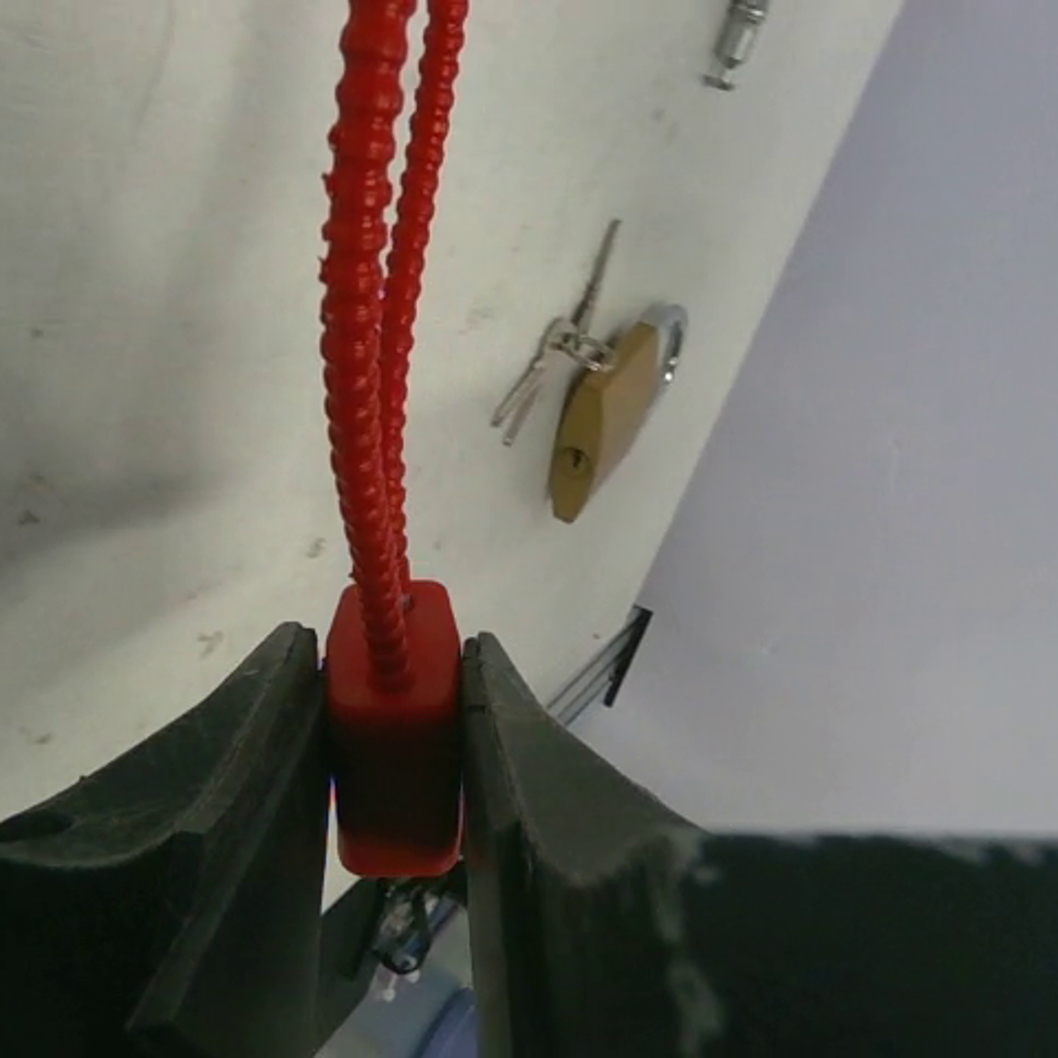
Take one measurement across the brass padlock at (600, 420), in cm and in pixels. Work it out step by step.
Actual size: about 9.7 cm
Edge pixels: (551, 500), (673, 304)
Size in pixels = sqrt((673 - 551)^2 + (500 - 304)^2) = 231 px
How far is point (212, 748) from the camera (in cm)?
9.4
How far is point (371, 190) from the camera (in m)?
0.089
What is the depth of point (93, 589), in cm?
16.8
